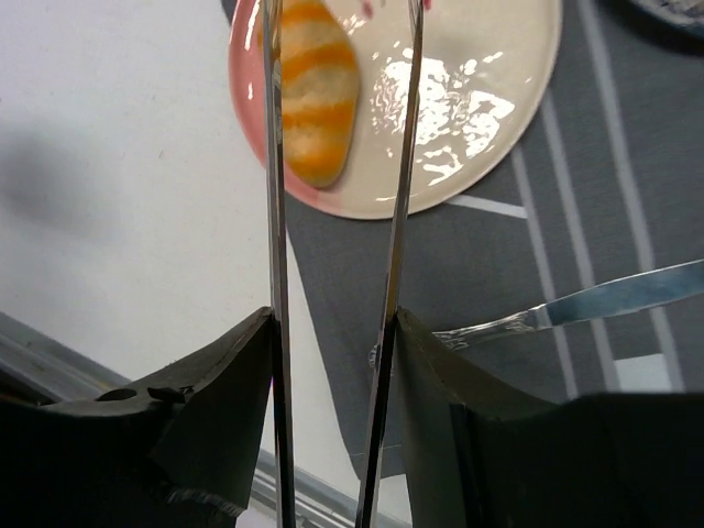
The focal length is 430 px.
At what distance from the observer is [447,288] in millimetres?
278

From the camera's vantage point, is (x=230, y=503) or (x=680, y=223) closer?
(x=230, y=503)

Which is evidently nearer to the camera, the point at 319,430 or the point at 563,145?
the point at 563,145

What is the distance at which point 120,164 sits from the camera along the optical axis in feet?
1.192

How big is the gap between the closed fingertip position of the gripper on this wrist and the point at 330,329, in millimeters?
165

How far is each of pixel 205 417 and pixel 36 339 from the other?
457 millimetres

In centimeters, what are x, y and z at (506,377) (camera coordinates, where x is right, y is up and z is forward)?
(9.8, -6.8, 27.3)

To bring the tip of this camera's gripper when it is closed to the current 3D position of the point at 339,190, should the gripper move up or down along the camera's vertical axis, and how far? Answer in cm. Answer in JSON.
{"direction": "up", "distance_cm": 7.0}

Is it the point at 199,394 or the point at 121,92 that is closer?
the point at 199,394

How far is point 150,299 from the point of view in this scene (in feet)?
1.216

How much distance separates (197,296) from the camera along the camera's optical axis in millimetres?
352

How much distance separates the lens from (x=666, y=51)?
223 millimetres

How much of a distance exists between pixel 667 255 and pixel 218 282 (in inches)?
11.84

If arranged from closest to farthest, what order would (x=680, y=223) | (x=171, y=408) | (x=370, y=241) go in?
(x=171, y=408)
(x=680, y=223)
(x=370, y=241)

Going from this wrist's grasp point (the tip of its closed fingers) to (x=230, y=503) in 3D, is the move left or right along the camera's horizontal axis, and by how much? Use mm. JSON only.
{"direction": "left", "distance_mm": 21}

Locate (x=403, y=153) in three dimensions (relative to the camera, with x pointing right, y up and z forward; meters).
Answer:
(0.032, 0.073, 0.270)

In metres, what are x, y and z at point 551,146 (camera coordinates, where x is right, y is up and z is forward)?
(0.115, 0.072, 0.247)

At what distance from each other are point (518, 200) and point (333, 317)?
145 mm

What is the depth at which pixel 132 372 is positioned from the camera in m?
0.389

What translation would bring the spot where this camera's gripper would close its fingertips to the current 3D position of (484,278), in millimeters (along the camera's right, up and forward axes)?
(89, 11, 120)

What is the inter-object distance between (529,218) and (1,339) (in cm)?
52.1

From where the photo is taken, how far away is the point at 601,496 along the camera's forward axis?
3.3cm

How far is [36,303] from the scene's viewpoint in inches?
16.62

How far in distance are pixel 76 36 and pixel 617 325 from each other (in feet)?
1.531

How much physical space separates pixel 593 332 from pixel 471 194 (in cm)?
10.9

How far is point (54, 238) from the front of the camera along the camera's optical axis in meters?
0.402

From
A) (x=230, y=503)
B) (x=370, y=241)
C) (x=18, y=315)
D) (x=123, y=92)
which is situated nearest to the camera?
(x=230, y=503)
